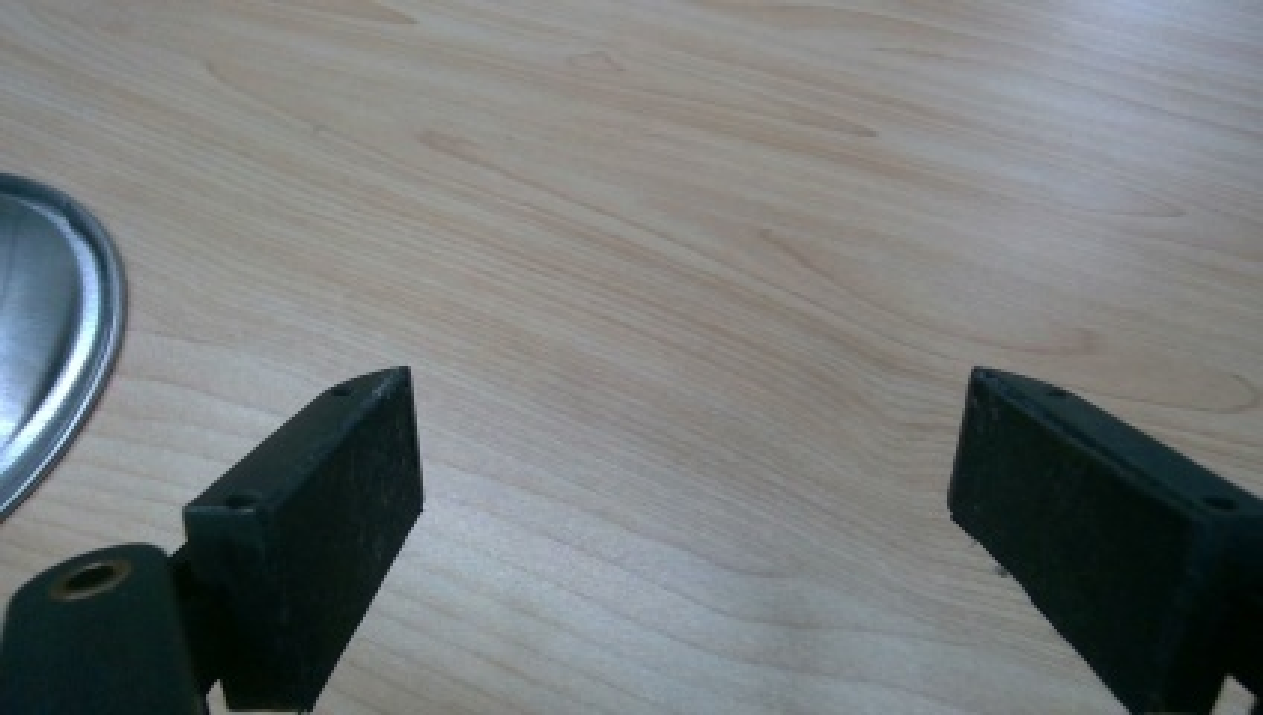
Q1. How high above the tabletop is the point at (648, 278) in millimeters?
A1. 0 millimetres

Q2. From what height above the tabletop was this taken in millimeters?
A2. 153 millimetres

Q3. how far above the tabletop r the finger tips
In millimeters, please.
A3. 52 millimetres

